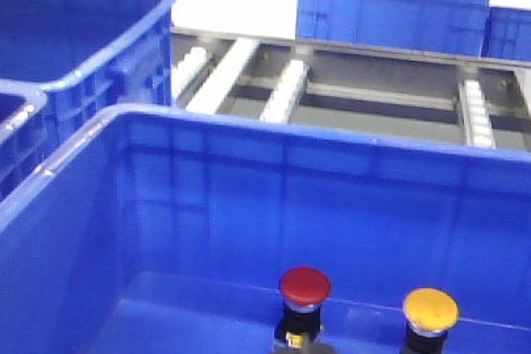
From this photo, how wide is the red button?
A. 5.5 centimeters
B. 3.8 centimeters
B.
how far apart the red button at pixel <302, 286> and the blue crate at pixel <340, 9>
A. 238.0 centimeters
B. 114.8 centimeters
B.
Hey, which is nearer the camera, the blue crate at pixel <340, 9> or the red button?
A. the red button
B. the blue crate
A.
